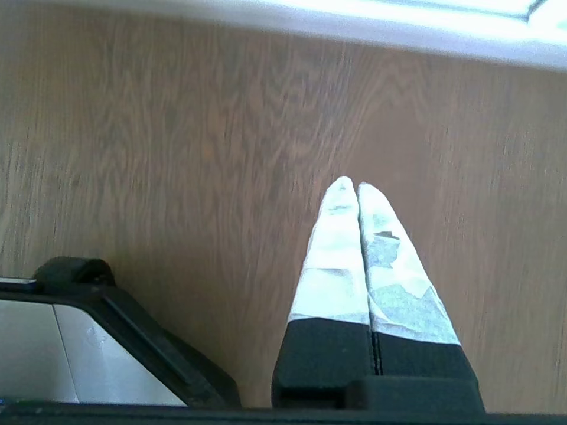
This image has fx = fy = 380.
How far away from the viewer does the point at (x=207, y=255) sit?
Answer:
24.5 in
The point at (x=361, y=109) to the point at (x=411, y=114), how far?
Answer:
3.2 in
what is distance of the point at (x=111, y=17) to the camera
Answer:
24.5 in
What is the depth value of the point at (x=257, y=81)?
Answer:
23.9 in
